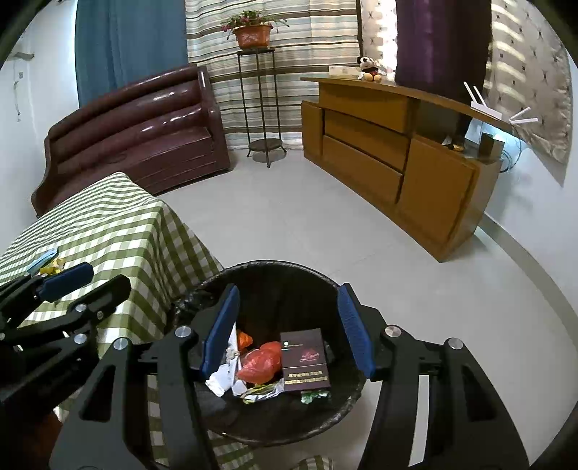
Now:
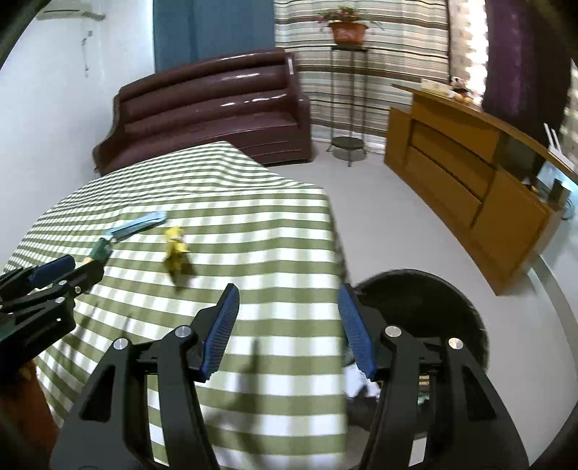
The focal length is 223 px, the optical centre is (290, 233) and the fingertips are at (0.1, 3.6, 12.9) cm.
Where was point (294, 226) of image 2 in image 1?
[122, 240]
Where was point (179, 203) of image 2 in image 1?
[66, 238]
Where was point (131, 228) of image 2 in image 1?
[37, 265]
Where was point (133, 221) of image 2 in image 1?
[38, 259]
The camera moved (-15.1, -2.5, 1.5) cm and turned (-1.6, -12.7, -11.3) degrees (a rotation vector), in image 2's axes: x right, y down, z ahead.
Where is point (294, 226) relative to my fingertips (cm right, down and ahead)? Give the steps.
Match in image 1: (122, 240)
Lens distortion: too large to triangulate
Depth by eye ≈ 23.1 cm
Right of the camera = (x − centre x) × depth ÷ focal length = (294 − 290) × 23.1 ÷ 223 = 0.4 cm
Down from the camera = (y − centre y) × depth ÷ focal length = (226 − 233) × 23.1 ÷ 223 = -0.7 cm
Offset = (right, down, depth) − fingertips = (0.4, -0.7, 23.1) − (0.1, 3.6, 12.9) = (0.3, -4.3, 10.2) cm
If I closed now, would that point be between the fingertips? no
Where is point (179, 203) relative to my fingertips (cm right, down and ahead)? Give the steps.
Match in image 1: (66, 238)
Lens distortion: too large to triangulate
Depth by eye ≈ 28.1 cm
Right of the camera ≈ -15.4 cm
Down from the camera ≈ -4.1 cm
Offset = (right, down, depth) − fingertips = (-15.4, -4.1, 28.1) − (0.1, 3.6, 12.9) = (-15.5, -7.7, 15.2) cm
If I closed now, would that point be between the fingertips? no
